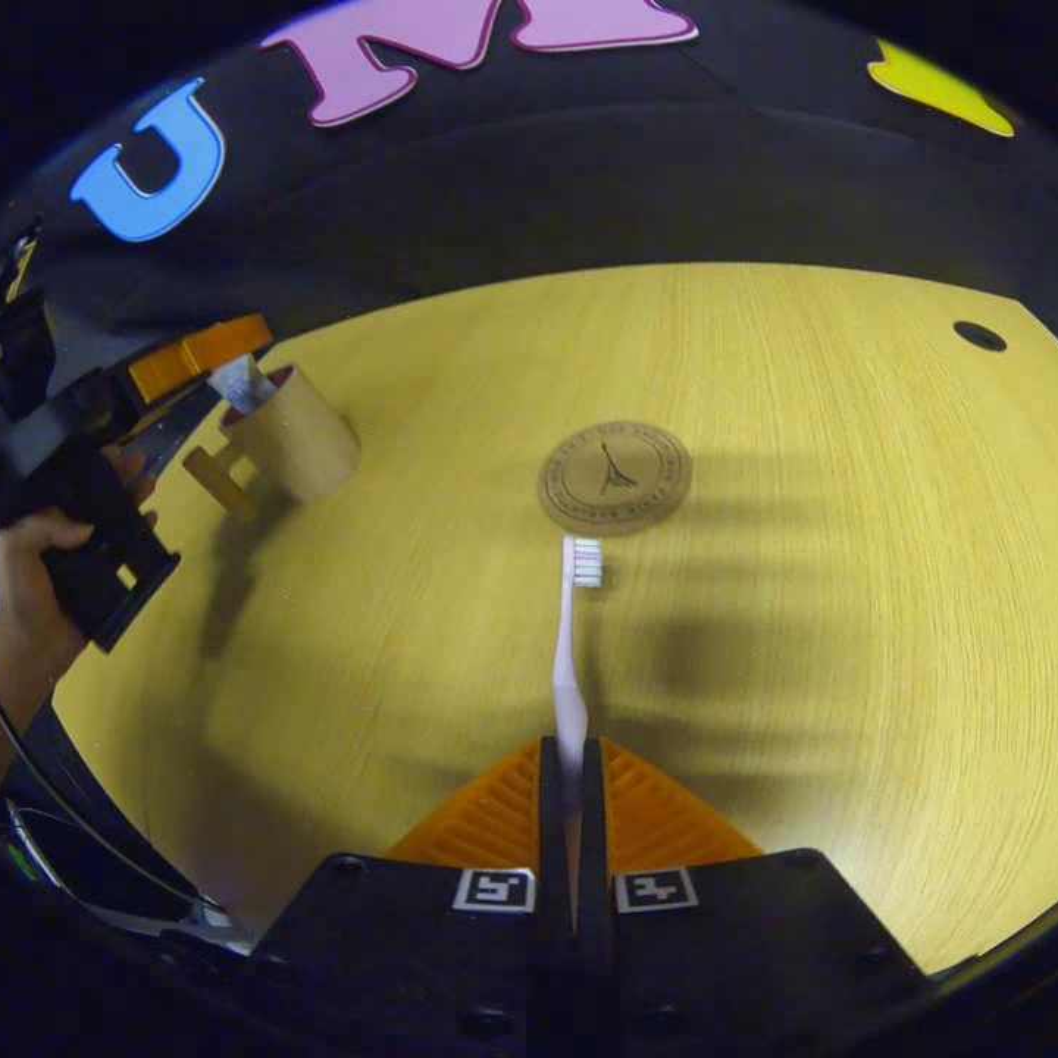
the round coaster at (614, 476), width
101mm
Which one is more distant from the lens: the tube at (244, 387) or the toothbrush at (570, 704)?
The tube
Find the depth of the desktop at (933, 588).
191mm
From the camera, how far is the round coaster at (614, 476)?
293mm
